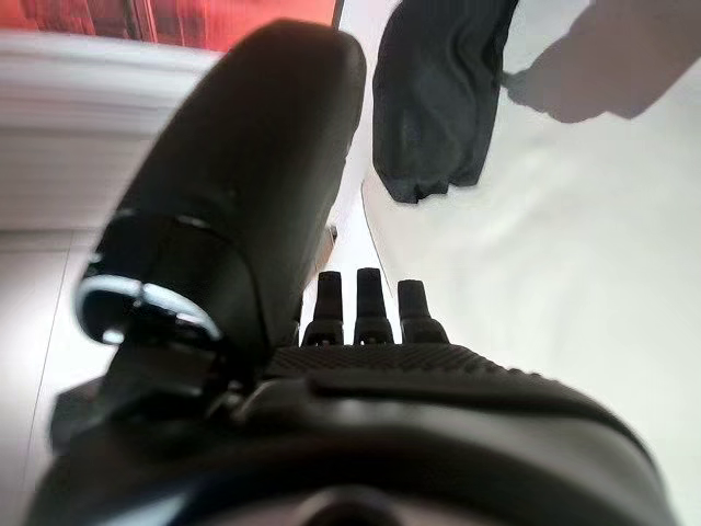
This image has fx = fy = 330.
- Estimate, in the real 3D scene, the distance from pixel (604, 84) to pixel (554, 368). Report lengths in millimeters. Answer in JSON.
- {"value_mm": 278}
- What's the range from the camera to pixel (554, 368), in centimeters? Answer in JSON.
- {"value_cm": 34.6}
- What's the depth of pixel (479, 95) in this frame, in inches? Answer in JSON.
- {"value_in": 14.4}
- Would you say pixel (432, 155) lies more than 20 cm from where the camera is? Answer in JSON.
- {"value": true}
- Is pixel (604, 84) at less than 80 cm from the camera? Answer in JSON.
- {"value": true}
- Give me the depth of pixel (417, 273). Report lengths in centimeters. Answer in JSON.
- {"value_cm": 56.2}
